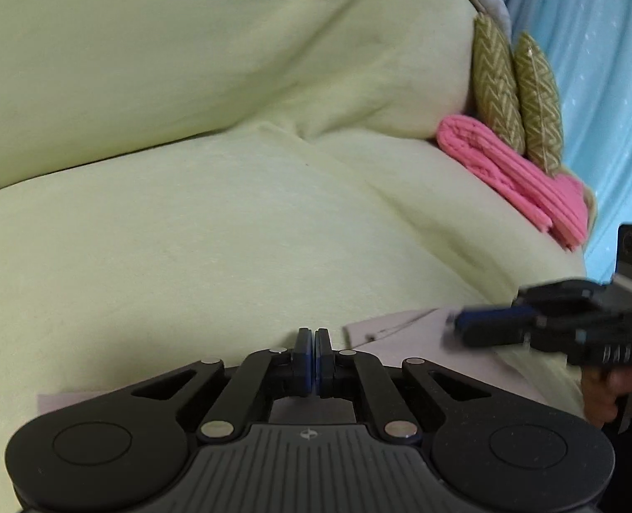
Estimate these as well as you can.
Need to know if the spot at (399, 76) is further from the camera than the spot at (342, 417). (Y/N) Y
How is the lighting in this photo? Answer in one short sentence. The scene is lit softly and fairly evenly.
Let me know whether the beige cloth at (416, 335) is farther from the camera than 280 mm. (Y/N) N
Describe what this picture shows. A black gripper is in front of a sofa-like seat draped in pale green fabric, with a folded pink cloth and two patterned green cushions at the far end, a blue curtain behind them, and a second black device held by a hand at the right.
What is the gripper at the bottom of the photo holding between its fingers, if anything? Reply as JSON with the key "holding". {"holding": null}
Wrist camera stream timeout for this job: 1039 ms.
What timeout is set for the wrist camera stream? 1039 ms
